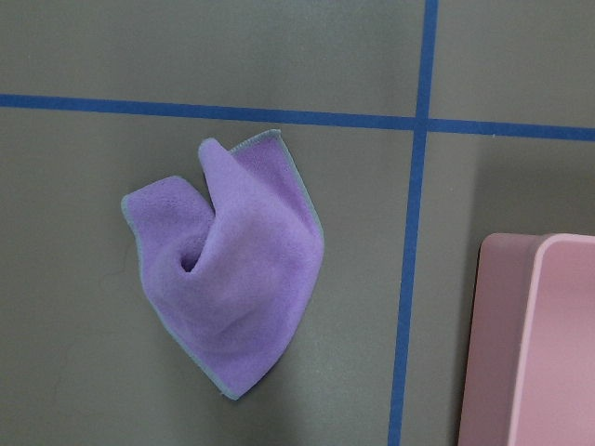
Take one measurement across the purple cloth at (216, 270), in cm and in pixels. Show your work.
Real span ≈ 14.7 cm
Opposite edges: (152, 302), (319, 222)
Span in pixels = √((319 − 152)² + (302 − 222)²) = 185 px
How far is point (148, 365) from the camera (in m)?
0.357
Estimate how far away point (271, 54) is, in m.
0.336
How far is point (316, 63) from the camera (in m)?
0.335
